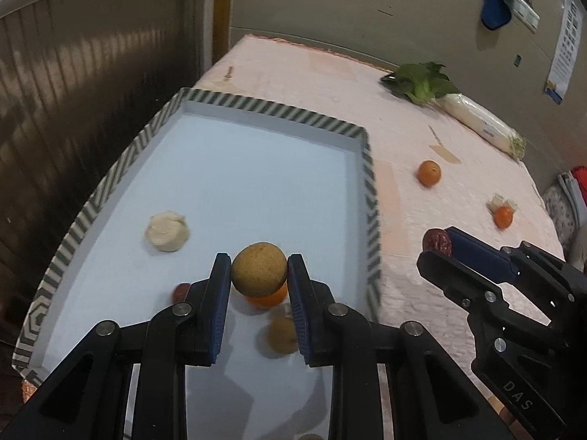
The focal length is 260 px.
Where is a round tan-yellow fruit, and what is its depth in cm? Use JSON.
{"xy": [259, 267], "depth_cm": 11.2}
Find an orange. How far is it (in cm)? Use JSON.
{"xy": [271, 302], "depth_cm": 15.8}
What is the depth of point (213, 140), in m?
0.275
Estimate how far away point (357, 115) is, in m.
0.360
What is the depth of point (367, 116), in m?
0.366
